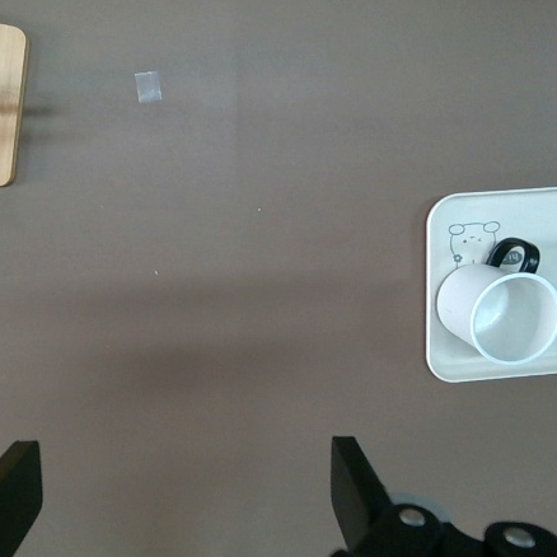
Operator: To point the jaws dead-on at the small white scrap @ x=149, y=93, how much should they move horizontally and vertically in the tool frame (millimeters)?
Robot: Shift 64 mm to the left and 207 mm up.
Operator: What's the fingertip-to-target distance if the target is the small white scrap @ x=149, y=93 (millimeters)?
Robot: Close to 423 mm.
